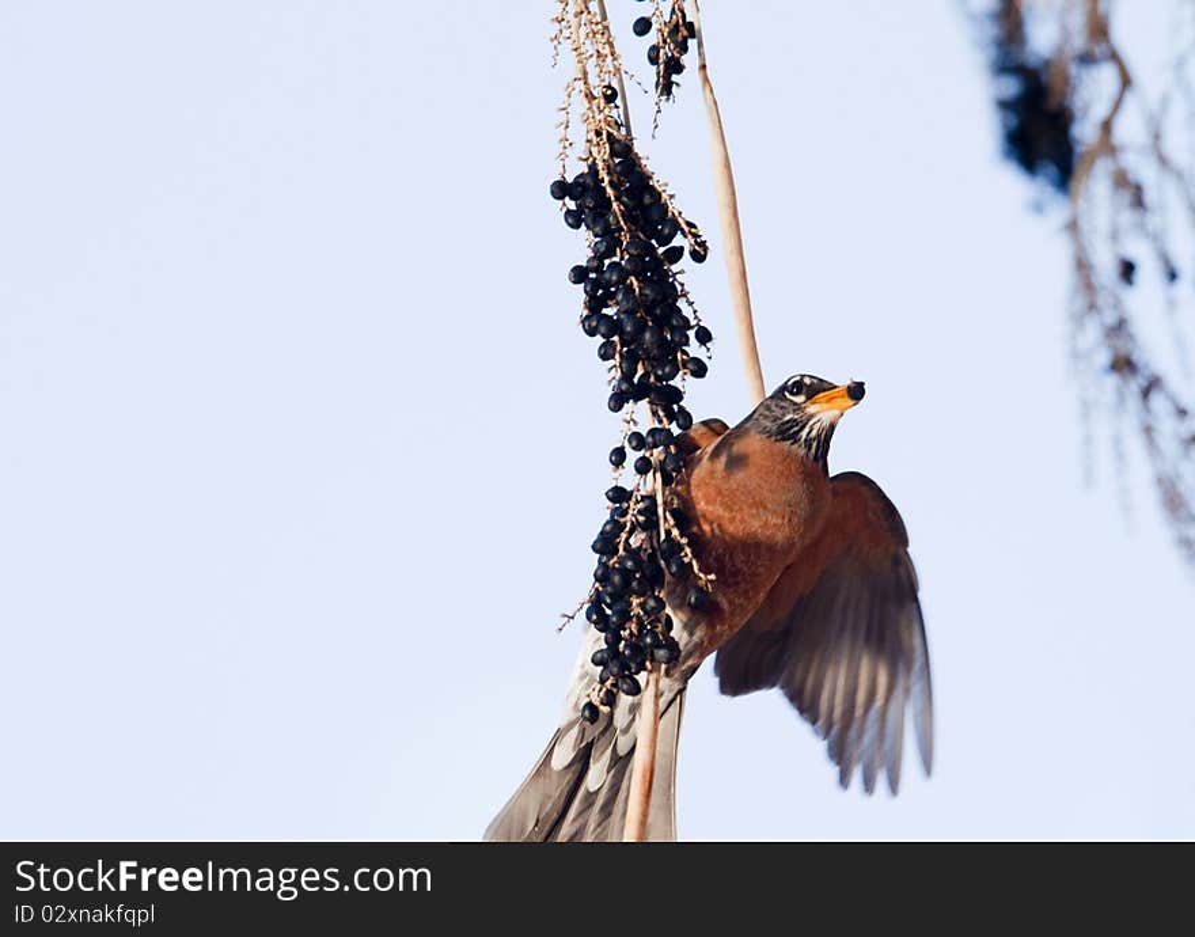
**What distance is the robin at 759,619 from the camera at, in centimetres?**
It's about 103.1 centimetres away.

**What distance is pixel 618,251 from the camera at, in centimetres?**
It's about 75.7 centimetres away.

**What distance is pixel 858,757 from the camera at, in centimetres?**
It's about 103.6 centimetres away.

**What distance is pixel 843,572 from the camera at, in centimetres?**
It's about 106.1 centimetres away.

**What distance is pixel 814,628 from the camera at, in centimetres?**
It's about 105.8 centimetres away.

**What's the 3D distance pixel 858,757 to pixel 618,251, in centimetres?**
It comes to 36.6 centimetres.

